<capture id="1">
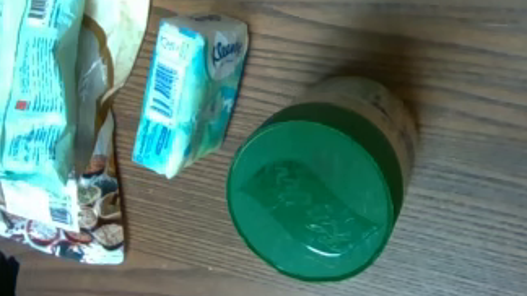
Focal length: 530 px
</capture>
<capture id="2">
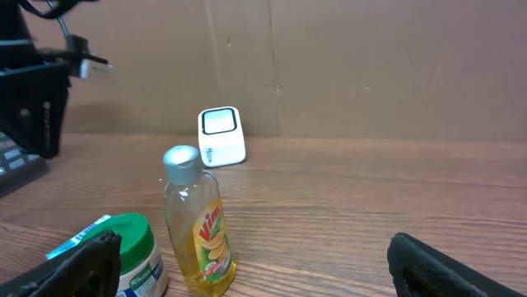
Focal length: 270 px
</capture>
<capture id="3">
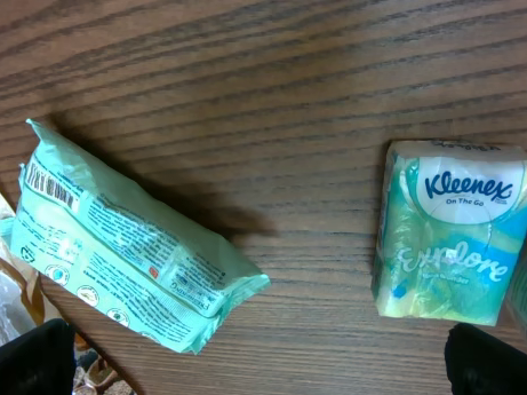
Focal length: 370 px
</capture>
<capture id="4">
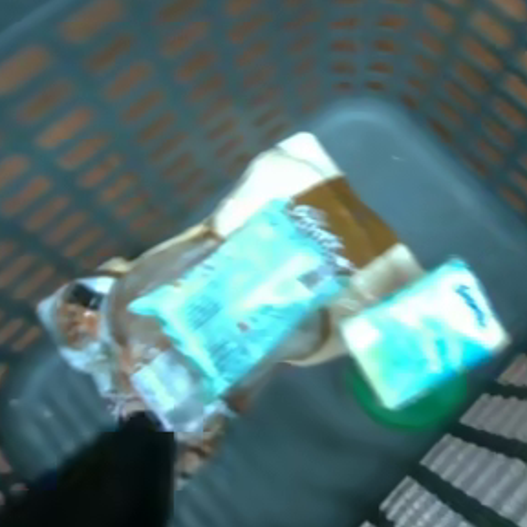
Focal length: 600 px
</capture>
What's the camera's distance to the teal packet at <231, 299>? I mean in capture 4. 14 inches
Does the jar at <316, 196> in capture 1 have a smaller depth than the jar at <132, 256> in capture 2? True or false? true
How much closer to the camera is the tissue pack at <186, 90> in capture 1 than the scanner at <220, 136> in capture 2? 12 inches
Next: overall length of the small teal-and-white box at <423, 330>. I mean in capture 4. 3 inches
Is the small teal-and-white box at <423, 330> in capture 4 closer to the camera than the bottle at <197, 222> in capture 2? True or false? false
